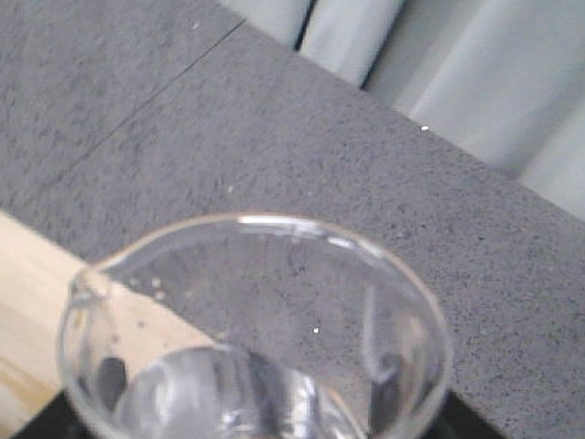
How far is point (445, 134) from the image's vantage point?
60.7 centimetres

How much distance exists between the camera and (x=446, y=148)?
1.967ft

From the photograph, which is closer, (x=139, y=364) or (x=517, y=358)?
(x=139, y=364)

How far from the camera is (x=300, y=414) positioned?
4.95 inches

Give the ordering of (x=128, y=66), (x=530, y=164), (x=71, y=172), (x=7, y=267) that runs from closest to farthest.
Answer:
(x=7, y=267)
(x=71, y=172)
(x=128, y=66)
(x=530, y=164)

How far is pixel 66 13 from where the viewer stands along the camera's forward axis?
53.3 centimetres

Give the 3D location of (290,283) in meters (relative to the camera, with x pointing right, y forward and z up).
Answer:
(0.000, 0.113, -0.010)

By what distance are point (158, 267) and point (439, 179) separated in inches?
19.13

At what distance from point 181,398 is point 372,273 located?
3.9 centimetres

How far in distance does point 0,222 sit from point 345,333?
0.309 meters

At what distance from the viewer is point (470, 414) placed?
95 millimetres

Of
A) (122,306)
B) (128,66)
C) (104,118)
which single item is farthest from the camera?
(128,66)

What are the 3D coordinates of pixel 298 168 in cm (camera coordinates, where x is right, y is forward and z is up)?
(0.5, 51.9, 3.8)

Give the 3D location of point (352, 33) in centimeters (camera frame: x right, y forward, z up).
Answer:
(5.0, 57.8, 15.4)

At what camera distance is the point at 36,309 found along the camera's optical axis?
352 mm

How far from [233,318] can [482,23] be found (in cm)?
47.0

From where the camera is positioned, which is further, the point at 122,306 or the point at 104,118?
the point at 104,118

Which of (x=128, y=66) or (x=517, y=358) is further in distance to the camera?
(x=128, y=66)

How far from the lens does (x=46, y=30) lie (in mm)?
512

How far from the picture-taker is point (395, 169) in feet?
1.831

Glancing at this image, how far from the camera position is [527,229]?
1.869 ft

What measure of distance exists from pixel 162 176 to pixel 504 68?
0.278 meters

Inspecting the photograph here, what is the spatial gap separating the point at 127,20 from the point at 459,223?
0.309 m
